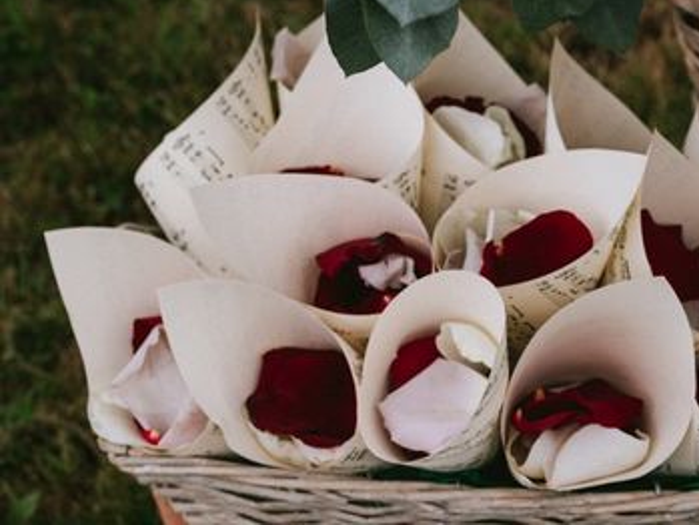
Operator: the depth at the plain white paper cone @ (x=113, y=311)?
Robot: 1.113 m.
Operator: What's the 3D distance the paper cone @ (x=207, y=153) to the plain white paper cone @ (x=113, y=311)?
Robot: 0.087 m.
